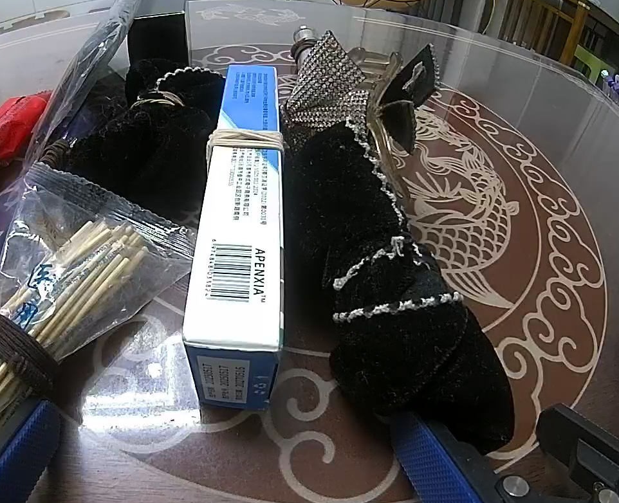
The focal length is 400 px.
<question>Tell me how far into the scene the surface at <223, 205> sits, measured from the camera.
a) 0.07 m
b) 0.10 m</question>
<answer>b</answer>
<question>depth from camera for the surface at <451, 16>
a) 0.91 m
b) 9.00 m
c) 1.96 m
d) 4.20 m</question>
<answer>c</answer>
<question>Using depth, how far is the surface at <241, 271> from the surface at <451, 16>?
a) 1.42 m
b) 7.77 m
c) 4.41 m
d) 2.50 m</question>
<answer>d</answer>
